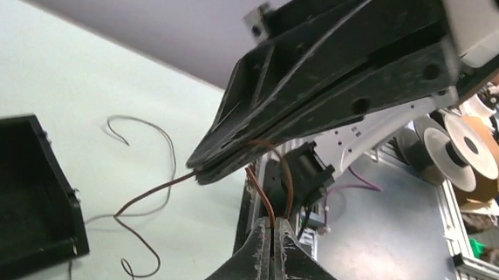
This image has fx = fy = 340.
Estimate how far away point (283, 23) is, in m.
0.190
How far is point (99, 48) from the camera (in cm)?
63.9
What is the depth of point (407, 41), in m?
0.141
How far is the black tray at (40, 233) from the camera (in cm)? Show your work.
True size ≈ 17.0 cm
Edges: (41, 126), (41, 268)
Apparent size = 268 − 126 = 142 px
Depth = focal length × true size ÷ apparent size = 340 × 17.0 ÷ 142 = 40.7 cm
